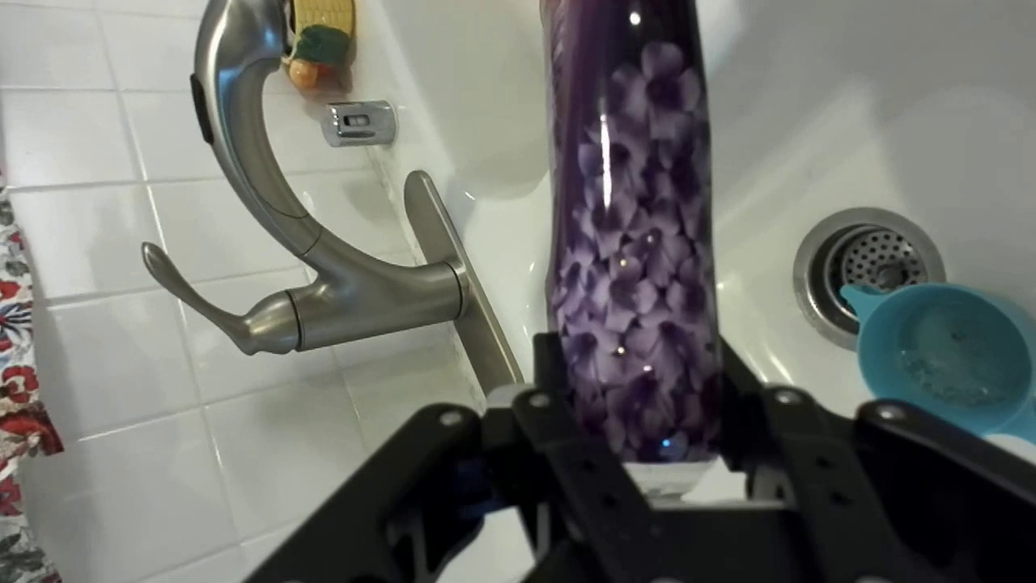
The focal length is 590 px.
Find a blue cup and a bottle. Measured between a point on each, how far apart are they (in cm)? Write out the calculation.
Blue cup: at (943, 353), depth ≈ 38.1 cm
Bottle: at (634, 244), depth ≈ 13.5 cm
Difference across the image ≈ 24.9 cm
Depth difference = 38.1 − 13.5 = 24.6 cm
Total distance = √(difference across the image² + depth difference²) = √(24.9² + 24.6²) = 35.0 cm
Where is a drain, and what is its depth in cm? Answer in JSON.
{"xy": [865, 263], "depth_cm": 42.8}
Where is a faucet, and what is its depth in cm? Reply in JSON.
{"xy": [372, 303], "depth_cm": 47.9}
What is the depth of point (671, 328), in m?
0.13
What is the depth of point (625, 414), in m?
0.13
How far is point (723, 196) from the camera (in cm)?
49.8
